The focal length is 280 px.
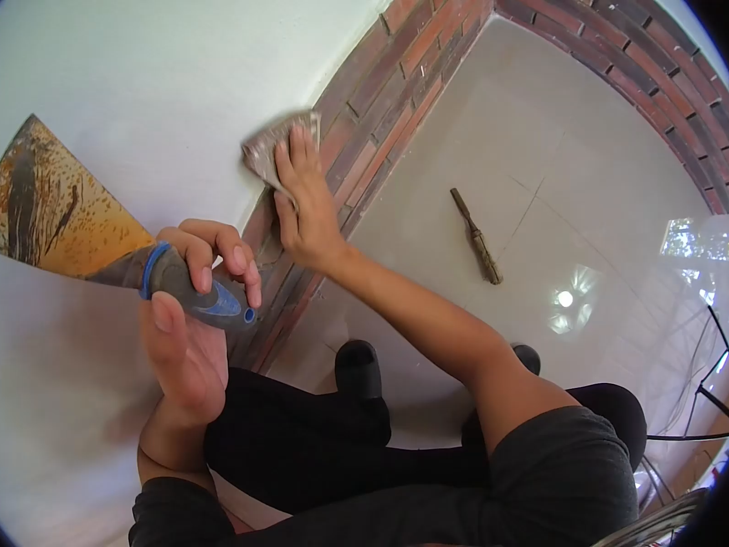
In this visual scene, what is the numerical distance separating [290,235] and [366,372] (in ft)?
1.461

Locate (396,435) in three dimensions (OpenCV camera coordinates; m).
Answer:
(0.092, 0.427, 0.653)

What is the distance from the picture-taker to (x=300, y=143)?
0.887 feet

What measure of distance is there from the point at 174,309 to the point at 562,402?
0.318 metres

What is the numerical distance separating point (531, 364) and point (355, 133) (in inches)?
23.44

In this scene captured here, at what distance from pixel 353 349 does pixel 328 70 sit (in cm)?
58.1

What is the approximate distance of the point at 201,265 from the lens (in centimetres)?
12.9

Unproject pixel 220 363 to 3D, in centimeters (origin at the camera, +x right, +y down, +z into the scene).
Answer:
(-11.1, 7.2, 19.0)

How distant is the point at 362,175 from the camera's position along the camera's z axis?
0.500 metres

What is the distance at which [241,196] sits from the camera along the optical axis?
0.269 m

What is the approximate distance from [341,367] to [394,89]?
2.026 ft

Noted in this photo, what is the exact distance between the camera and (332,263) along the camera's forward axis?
352 millimetres

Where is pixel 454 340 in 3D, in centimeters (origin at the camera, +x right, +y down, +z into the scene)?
(11.0, 8.1, 32.2)

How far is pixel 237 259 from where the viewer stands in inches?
5.64

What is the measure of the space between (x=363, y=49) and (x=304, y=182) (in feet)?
0.591

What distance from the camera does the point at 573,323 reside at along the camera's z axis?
1.332 metres

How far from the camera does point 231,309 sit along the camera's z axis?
166 millimetres

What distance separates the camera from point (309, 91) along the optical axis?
0.250 m
